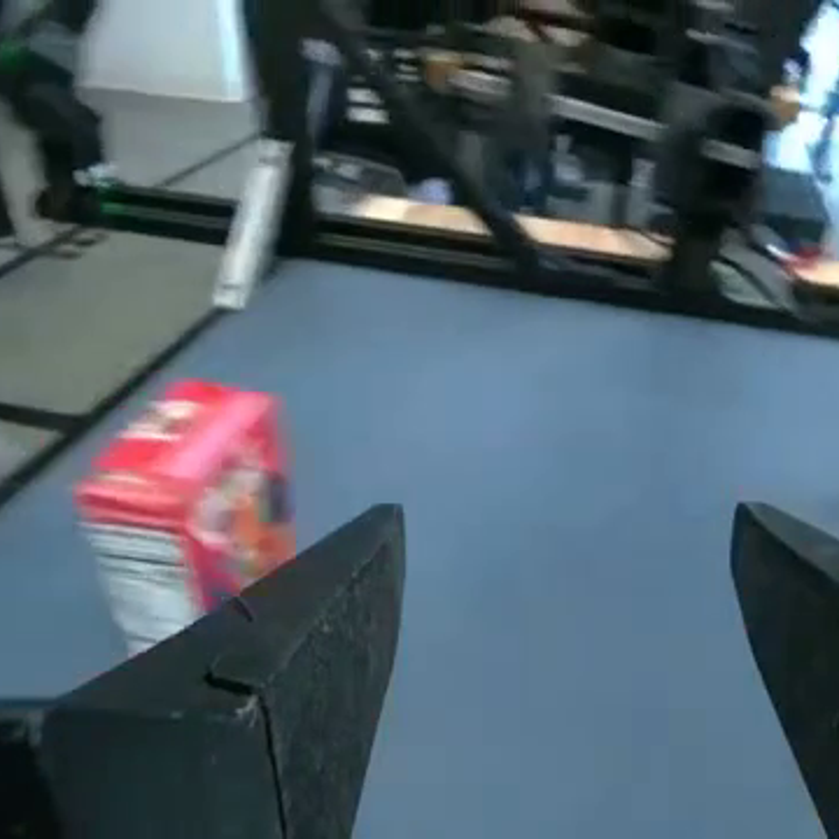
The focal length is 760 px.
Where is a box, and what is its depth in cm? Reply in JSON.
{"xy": [185, 499], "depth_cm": 26.4}
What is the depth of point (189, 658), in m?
0.064
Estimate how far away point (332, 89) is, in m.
0.644
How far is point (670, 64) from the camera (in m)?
0.426
